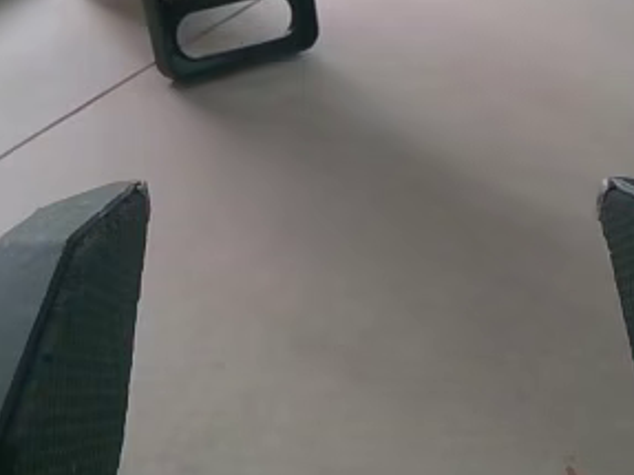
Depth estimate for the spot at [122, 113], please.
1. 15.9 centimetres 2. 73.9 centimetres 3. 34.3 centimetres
3.
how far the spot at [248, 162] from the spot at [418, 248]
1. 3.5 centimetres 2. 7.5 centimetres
2.
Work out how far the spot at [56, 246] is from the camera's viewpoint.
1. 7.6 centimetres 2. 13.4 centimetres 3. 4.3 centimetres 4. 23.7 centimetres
1.
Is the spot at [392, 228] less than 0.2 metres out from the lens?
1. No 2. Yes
1.
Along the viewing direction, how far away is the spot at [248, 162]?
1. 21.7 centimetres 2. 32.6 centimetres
2.
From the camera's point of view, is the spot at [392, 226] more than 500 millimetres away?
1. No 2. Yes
1.
